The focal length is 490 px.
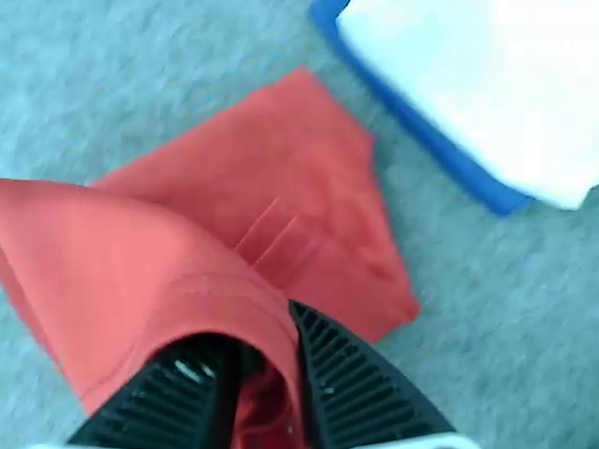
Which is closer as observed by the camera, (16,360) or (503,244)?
(16,360)

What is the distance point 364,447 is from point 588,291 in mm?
224

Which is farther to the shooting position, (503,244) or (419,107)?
(503,244)

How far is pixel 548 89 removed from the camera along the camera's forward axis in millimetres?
221

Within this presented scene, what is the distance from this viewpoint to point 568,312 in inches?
10.02

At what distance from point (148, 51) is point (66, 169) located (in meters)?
0.072

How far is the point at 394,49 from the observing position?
0.748 ft

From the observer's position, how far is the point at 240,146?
0.232 m

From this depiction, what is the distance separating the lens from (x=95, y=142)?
23.9 cm

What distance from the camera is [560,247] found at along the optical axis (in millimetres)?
257

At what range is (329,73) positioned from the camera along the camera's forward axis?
0.253m

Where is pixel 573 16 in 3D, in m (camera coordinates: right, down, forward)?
(0.124, -0.094, 0.225)

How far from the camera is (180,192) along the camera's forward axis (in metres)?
0.227

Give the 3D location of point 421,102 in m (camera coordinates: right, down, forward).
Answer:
(0.056, -0.056, 0.228)

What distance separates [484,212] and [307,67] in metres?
0.118

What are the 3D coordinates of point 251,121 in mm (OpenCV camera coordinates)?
(-23, -49, 234)

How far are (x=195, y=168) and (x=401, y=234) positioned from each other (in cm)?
10.8

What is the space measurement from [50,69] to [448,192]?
0.686ft

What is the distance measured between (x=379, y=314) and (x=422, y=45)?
0.412 feet

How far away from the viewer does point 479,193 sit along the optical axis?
0.777 ft
